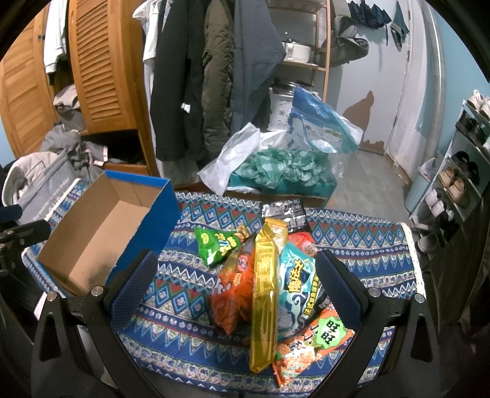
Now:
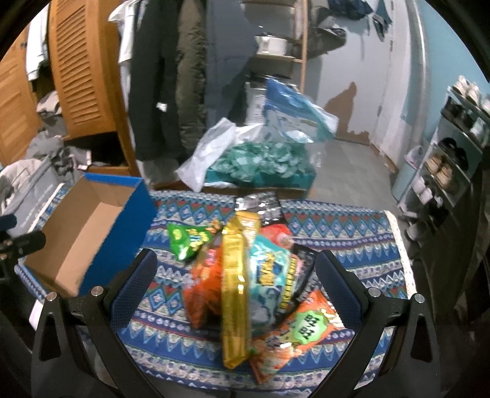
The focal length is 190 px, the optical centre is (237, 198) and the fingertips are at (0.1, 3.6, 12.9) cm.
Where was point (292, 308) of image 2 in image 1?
[314, 314]
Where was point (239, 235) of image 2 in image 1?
[271, 242]
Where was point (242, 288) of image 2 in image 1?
[272, 294]
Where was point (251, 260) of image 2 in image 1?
[281, 267]
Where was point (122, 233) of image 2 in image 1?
[147, 235]
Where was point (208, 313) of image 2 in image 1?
[238, 318]
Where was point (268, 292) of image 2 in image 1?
[294, 298]
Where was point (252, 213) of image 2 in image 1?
[279, 220]
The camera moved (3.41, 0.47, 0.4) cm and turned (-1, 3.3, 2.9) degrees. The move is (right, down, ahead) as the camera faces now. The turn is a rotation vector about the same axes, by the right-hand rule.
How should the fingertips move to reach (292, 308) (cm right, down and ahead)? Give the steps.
Same point in image 1: (314, 314)
Lens distortion: too large to triangulate
Depth by eye: about 25.3 cm
Right of the camera: about 8.8 cm
Down from the camera: about 17.4 cm
Offset = (right, down, depth) - fingertips = (8.8, 17.4, 25.3) - (0.1, 3.6, 12.9) = (8.7, 13.8, 12.4) cm
Between the fingers? no
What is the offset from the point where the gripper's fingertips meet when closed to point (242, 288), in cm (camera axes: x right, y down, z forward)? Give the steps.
Same point in image 1: (272, 294)
Lens distortion: too large to triangulate
Depth by eye: about 22.7 cm
Right of the camera: about 0.6 cm
Down from the camera: about 11.8 cm
Offset = (right, down, depth) - fingertips = (0.6, 11.8, 22.7) - (0.1, 3.6, 12.9) = (0.5, 8.2, 9.8) cm
Between the fingers? no
